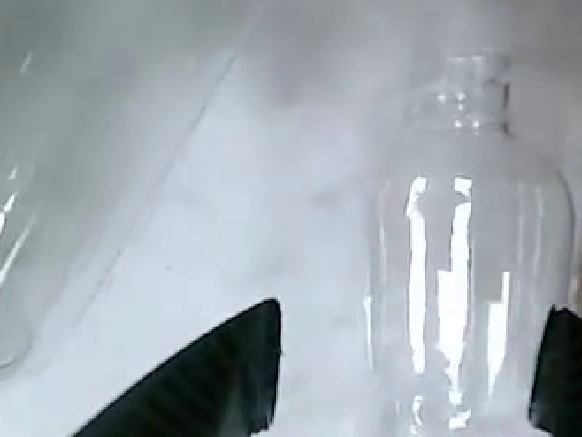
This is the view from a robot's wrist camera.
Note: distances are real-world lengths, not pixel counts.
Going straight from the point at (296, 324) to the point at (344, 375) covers 0.018 meters.
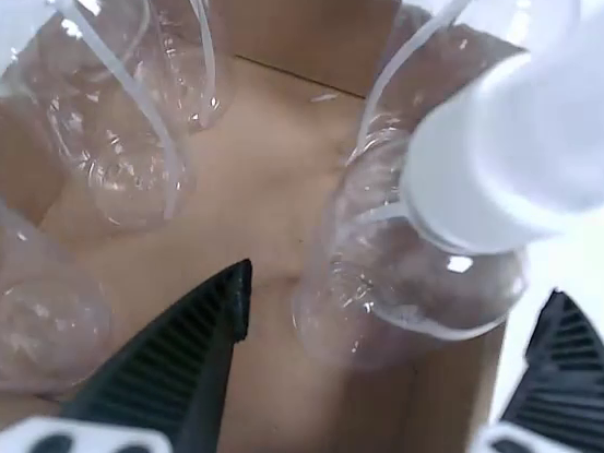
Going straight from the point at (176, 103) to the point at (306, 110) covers 0.054 meters.
